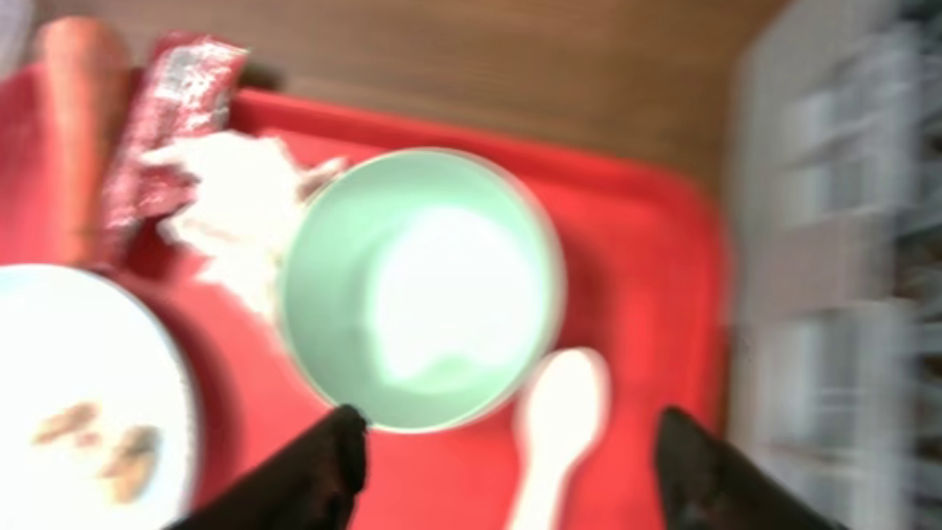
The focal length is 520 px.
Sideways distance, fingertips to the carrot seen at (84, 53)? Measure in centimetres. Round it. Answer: 21 cm left.
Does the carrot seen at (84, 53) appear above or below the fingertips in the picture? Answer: Above.
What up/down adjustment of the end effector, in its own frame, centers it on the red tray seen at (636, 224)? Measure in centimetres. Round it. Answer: 3 cm down.
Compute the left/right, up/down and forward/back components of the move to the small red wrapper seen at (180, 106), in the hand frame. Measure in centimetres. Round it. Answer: 17 cm left, 2 cm up and 20 cm forward.
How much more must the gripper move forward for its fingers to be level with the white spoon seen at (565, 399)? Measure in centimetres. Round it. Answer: 12 cm.
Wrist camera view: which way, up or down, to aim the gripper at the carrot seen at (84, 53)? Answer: Up.
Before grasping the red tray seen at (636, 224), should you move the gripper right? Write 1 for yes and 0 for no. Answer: 1
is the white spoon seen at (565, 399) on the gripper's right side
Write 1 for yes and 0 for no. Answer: 1
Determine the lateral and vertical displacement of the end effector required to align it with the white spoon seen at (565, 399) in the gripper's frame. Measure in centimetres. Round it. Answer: 3 cm right and 10 cm down.
